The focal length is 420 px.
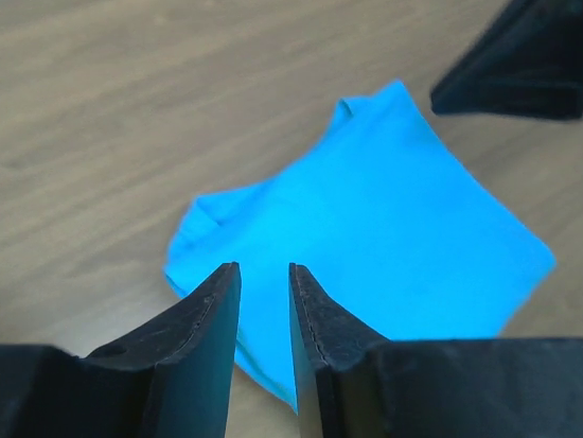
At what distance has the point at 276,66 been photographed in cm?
36.1

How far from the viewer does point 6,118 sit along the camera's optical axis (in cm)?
30.0

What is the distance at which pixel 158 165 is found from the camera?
31.5 cm

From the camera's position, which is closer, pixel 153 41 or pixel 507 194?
pixel 153 41

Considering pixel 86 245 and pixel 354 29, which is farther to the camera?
pixel 354 29

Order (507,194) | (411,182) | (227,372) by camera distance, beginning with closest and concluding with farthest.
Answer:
(227,372) → (411,182) → (507,194)

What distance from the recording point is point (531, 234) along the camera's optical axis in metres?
0.344

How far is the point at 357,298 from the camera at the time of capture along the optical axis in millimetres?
305

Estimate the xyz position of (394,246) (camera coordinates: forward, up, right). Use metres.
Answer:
(0.321, -0.021, 0.079)

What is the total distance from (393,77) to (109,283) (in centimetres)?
29.8

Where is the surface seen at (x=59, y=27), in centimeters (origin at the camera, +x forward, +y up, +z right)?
(32.8, 15.5, -18.7)

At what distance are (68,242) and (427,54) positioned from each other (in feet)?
1.160

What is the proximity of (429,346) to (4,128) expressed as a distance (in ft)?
1.160

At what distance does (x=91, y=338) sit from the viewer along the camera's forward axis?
27.3 centimetres

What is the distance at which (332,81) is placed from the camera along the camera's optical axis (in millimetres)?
368

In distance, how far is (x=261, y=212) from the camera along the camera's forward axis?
1.000 ft

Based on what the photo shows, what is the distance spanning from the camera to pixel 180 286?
0.278 m

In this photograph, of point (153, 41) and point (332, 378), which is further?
point (153, 41)

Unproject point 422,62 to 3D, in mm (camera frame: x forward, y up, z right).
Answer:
(396, 148, 123)

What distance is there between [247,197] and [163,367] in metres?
0.262

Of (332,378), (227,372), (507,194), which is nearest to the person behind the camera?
(332,378)

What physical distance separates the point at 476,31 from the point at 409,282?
10.81 inches

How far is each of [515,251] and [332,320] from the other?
30.5 centimetres
